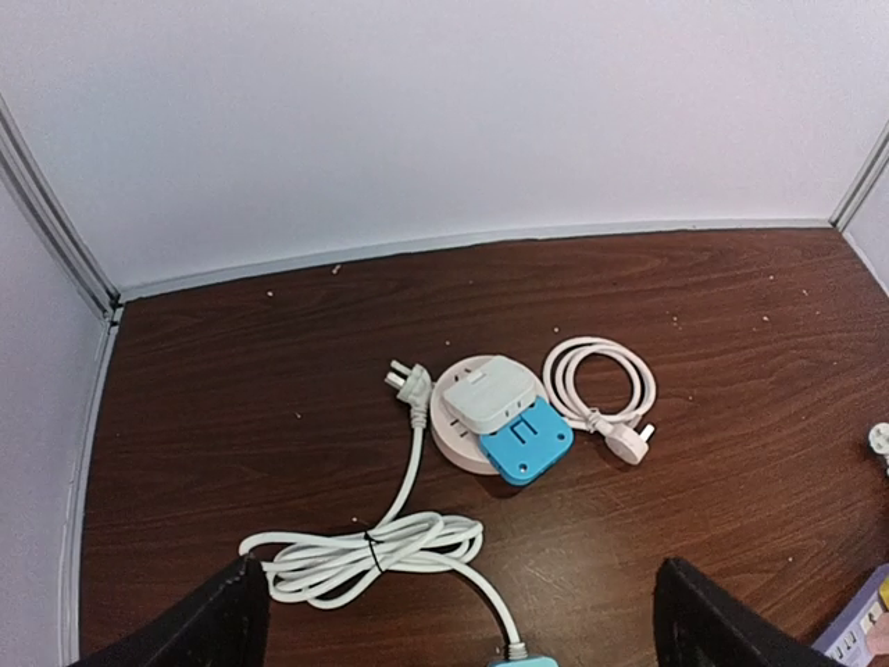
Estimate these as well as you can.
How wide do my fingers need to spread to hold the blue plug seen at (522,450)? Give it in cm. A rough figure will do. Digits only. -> 5
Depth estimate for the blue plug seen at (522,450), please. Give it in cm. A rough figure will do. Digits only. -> 35
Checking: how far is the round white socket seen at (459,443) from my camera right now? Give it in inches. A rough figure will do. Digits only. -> 14
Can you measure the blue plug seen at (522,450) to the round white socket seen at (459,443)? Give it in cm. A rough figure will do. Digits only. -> 5
